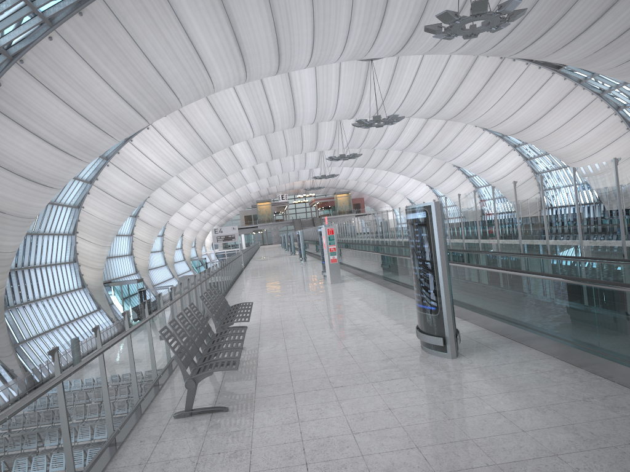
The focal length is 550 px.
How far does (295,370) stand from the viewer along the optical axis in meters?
6.74

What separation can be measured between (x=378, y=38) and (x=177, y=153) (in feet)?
70.1

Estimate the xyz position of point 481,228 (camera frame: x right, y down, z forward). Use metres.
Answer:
(3.61, -0.17, 11.84)

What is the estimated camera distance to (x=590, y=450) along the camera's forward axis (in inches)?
146

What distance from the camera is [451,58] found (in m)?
42.3

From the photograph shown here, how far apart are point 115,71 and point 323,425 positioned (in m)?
24.5

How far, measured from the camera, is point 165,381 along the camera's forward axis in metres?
6.89

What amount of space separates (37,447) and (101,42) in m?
23.8

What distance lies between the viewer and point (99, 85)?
83.8 feet

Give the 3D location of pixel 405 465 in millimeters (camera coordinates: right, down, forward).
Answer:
(624, 1591, 3776)

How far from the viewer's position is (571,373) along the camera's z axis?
17.7ft

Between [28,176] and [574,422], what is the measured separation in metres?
28.5

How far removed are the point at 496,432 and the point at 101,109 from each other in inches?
1053

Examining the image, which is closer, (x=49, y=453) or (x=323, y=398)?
(x=49, y=453)

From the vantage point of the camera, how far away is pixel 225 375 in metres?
6.92

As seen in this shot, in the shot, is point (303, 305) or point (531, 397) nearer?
point (531, 397)

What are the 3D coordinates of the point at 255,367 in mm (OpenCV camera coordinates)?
(-777, 1726, 7136)

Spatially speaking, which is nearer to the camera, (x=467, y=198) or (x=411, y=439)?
(x=411, y=439)

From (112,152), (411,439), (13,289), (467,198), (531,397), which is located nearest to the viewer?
(411,439)

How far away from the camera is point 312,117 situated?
48240 millimetres

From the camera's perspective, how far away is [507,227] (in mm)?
10573

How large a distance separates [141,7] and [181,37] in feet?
8.06

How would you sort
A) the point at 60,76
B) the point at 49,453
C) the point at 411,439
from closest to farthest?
the point at 49,453 < the point at 411,439 < the point at 60,76
